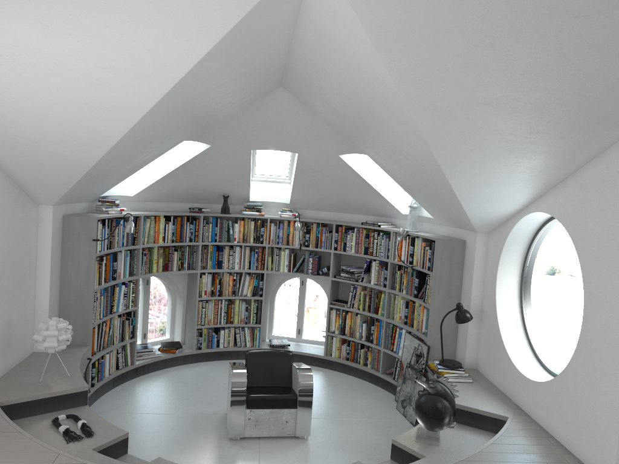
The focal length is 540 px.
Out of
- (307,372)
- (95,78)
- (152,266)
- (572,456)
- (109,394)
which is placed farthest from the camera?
(152,266)

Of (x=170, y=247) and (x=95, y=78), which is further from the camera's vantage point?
(x=170, y=247)

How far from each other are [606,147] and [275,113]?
11.0ft

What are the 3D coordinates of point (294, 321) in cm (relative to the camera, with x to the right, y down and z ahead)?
(-91, 626, 3169)

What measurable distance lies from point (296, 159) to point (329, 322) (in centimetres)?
235

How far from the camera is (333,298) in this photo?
24.7 feet

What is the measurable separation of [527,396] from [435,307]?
4.87 feet

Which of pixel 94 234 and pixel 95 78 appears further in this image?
pixel 94 234

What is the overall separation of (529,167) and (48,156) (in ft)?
12.3

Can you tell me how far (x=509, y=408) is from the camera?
15.7 feet

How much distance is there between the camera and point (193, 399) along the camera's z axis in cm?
616

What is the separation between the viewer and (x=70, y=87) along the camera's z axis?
129 inches

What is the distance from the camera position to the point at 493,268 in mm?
5540

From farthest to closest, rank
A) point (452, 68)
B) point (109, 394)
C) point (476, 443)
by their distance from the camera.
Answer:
point (109, 394) → point (476, 443) → point (452, 68)

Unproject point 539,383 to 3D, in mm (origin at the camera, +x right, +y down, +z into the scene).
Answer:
(1945, 1416, 4530)

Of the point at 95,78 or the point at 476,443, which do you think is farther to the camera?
the point at 476,443

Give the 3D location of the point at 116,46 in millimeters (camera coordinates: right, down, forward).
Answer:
(-1040, -914, 2884)

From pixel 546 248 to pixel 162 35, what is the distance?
97.1 ft

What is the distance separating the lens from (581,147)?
12.5 ft

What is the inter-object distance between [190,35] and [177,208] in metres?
4.76

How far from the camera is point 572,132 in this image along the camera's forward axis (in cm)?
362

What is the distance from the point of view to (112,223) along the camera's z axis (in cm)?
603

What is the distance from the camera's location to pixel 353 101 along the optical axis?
13.6ft
